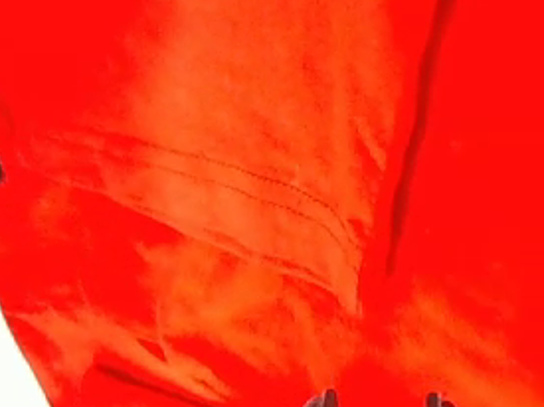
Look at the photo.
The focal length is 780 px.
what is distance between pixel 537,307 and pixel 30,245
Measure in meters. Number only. 0.210
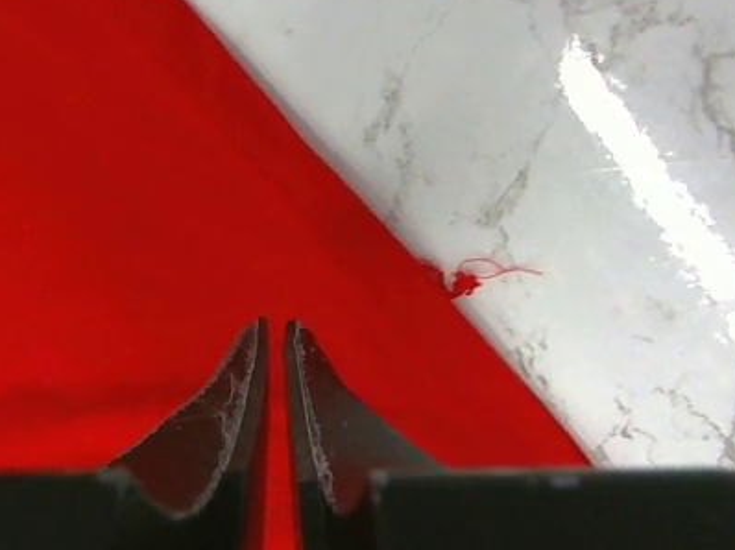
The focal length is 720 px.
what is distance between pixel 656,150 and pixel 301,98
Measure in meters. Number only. 0.078
